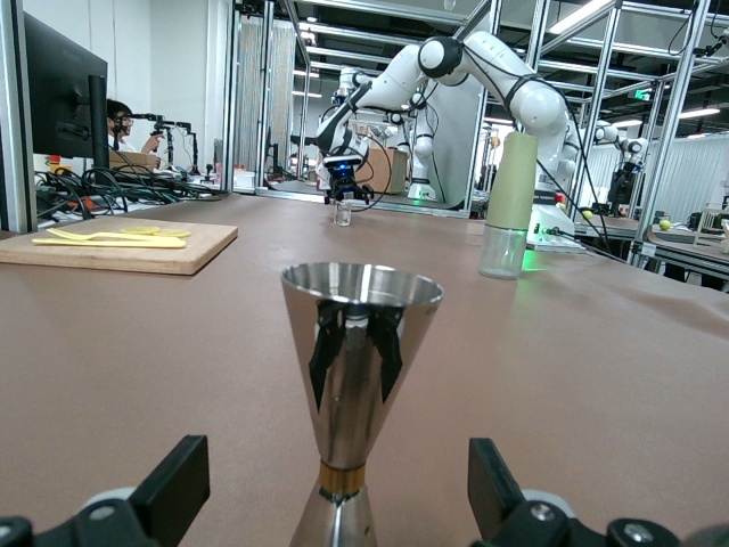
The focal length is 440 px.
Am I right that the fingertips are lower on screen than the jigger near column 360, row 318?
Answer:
yes
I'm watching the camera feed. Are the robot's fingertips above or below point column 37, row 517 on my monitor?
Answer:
above
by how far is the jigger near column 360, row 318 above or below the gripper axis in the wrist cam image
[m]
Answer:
0.057 up
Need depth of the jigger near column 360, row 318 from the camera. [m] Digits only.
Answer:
0.110
